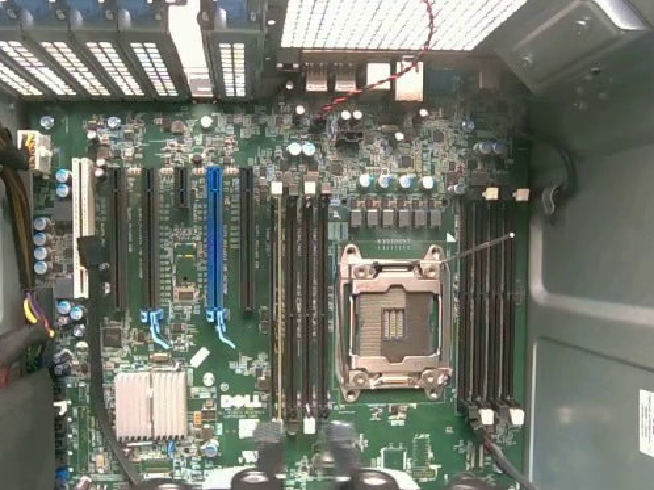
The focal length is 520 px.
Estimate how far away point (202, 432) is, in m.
0.338
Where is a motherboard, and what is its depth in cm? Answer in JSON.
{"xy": [304, 280], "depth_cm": 33.8}
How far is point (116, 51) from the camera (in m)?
0.247
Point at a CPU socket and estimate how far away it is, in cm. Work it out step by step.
Position in the image: (394, 301)
Edges: (393, 260), (395, 388)
Apparent size = sqrt((395 - 393)**2 + (388 - 260)**2) = 128 px
Real size ~ 8.5 cm
Depth = focal length * real size / apparent size = 520 * 8.5 / 128 = 34.5 cm
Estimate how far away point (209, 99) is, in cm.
32.7
